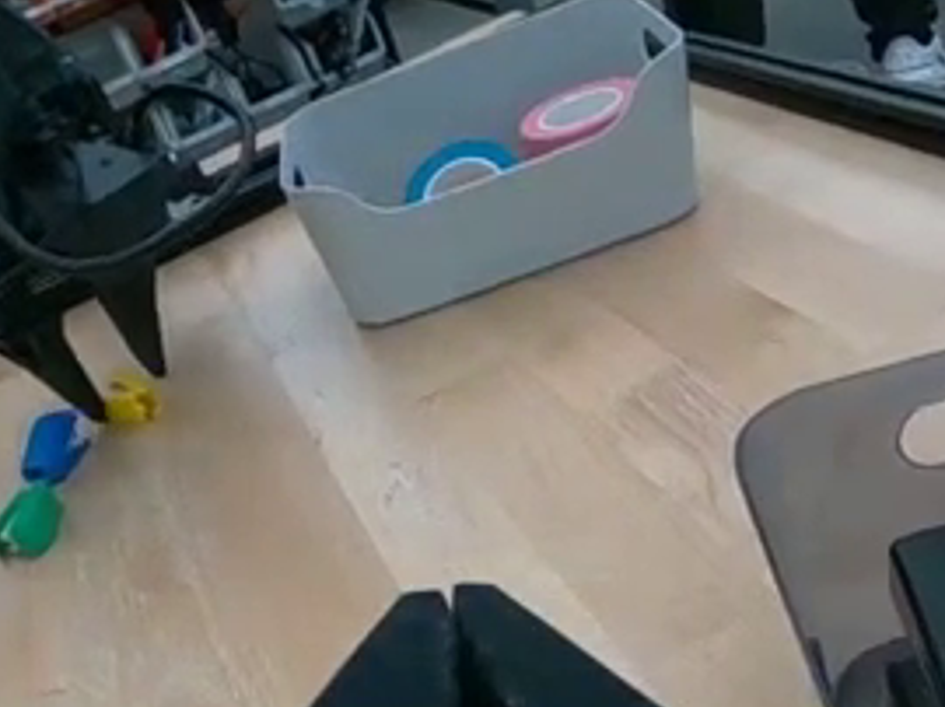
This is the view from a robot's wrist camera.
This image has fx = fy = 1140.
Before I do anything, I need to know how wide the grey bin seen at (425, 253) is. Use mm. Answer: I'd put it at 181 millimetres.
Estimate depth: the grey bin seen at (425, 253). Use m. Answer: Somewhere near 0.53 metres.
